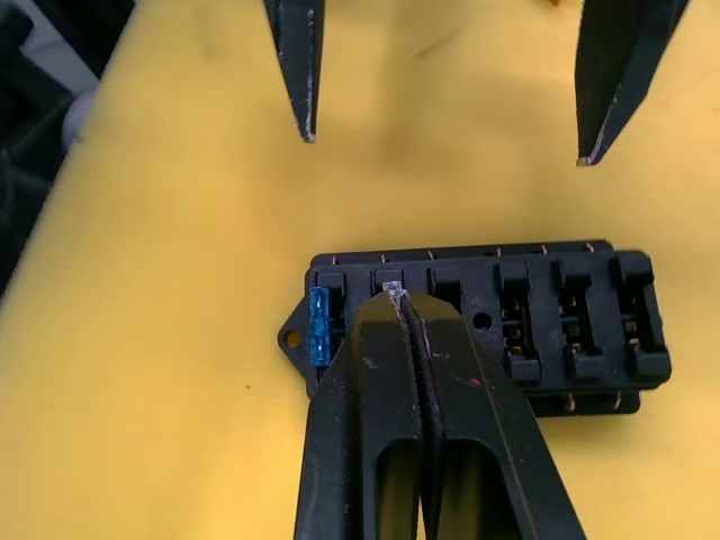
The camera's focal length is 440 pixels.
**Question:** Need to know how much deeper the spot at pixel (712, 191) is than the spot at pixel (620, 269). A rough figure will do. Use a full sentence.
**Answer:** The distance from the camera to the spot at pixel (712, 191) minus the distance to the spot at pixel (620, 269) comes out to 0.04 meters.

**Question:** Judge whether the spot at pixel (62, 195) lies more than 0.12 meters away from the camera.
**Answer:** Yep.

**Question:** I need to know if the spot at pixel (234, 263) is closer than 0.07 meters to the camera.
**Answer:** Nope.

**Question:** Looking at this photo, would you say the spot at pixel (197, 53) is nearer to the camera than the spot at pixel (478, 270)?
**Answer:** Nope.

